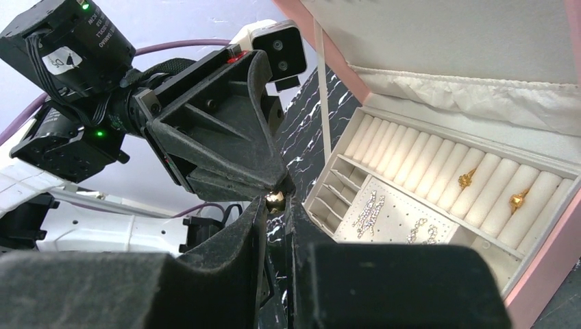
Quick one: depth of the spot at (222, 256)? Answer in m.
0.07 metres
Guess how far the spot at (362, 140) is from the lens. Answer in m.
0.36 metres
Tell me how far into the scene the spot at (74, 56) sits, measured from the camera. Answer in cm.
19 centimetres
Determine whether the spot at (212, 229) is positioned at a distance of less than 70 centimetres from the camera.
yep
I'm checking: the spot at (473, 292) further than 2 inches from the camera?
nope
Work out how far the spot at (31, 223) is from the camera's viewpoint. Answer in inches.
16 inches
